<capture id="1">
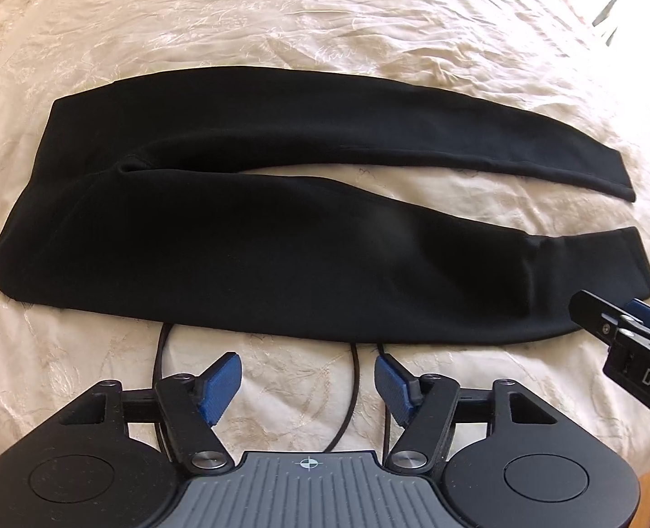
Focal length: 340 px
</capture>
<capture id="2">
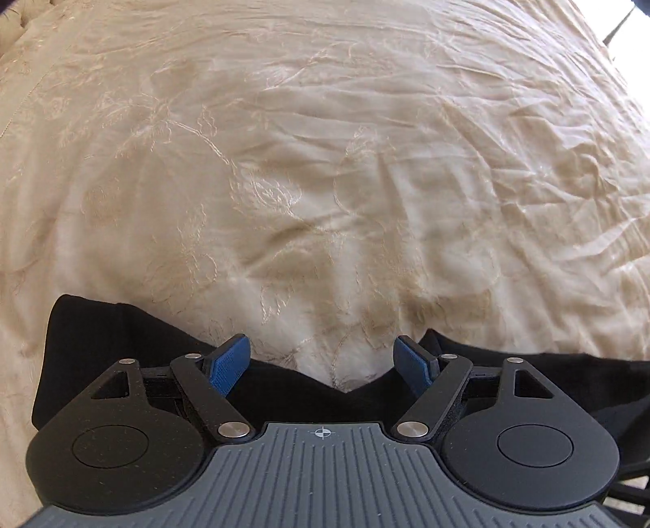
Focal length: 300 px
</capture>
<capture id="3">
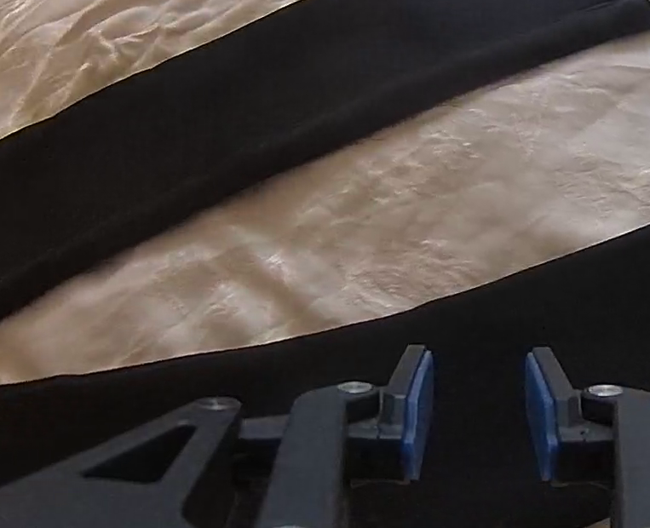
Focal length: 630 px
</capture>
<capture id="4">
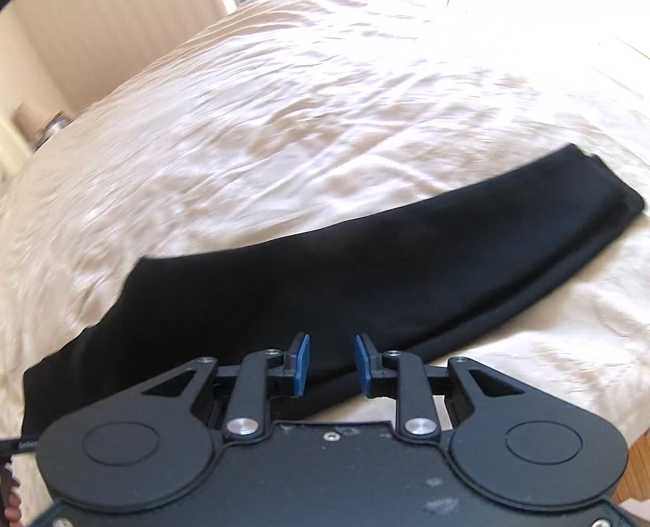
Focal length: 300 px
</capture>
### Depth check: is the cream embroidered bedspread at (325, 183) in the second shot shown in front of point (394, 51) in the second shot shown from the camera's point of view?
yes

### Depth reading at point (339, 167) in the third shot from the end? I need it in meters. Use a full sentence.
The image puts point (339, 167) in the third shot from the end at a depth of 0.222 meters.

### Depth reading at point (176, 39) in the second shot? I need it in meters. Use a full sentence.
Point (176, 39) in the second shot appears at a camera distance of 0.297 meters.

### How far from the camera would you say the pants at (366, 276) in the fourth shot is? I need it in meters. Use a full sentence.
The depth of the pants at (366, 276) in the fourth shot is 0.211 meters.

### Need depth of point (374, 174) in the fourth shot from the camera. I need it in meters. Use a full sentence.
By my estimate, point (374, 174) in the fourth shot is 0.277 meters from the camera.

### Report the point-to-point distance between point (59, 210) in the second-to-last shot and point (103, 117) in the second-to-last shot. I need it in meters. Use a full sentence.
The straight-line distance between point (59, 210) in the second-to-last shot and point (103, 117) in the second-to-last shot is 0.060 meters.

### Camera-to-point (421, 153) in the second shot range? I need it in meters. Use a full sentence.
Point (421, 153) in the second shot lies at roughly 0.228 meters from the camera.

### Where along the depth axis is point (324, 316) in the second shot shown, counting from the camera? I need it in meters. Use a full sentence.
Measured from the camera, point (324, 316) in the second shot shown is 0.192 meters away.

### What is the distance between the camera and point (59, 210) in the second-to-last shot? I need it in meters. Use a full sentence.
Looking through the camera, point (59, 210) in the second-to-last shot is about 0.318 meters away.

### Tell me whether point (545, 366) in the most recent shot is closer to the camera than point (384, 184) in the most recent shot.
yes

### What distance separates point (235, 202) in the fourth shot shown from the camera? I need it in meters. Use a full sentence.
Point (235, 202) in the fourth shot shown has a depth from the camera of 0.301 meters.

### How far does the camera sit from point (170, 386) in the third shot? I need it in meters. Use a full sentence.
In camera coordinates, point (170, 386) in the third shot has a depth of 0.251 meters.

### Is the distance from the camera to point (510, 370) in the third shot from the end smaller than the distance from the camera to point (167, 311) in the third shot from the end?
yes

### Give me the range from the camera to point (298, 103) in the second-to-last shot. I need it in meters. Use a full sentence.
Looking through the camera, point (298, 103) in the second-to-last shot is about 0.298 meters away.

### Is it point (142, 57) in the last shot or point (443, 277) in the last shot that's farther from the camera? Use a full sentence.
Of the two, point (142, 57) in the last shot and point (443, 277) in the last shot, the farther is point (142, 57) in the last shot.

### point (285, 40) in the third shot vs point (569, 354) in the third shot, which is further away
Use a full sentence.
Between point (285, 40) in the third shot and point (569, 354) in the third shot, the one lying at greater depth is point (285, 40) in the third shot.

